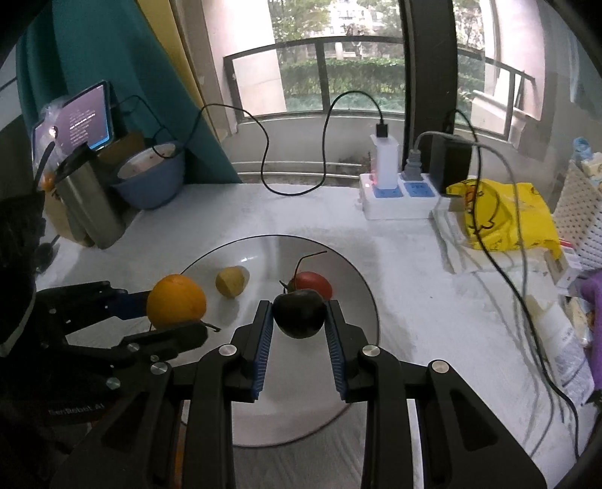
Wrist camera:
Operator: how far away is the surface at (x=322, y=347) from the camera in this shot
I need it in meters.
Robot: About 0.156 m.
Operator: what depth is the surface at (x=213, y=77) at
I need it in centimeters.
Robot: About 137.7 cm.
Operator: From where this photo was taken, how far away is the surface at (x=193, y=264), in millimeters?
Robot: About 201 mm.
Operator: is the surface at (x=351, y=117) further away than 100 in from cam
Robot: Nope.
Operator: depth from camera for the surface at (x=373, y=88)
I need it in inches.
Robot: About 51.7 in.
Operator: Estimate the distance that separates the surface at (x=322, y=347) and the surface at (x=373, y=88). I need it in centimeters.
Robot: About 174.8 cm.
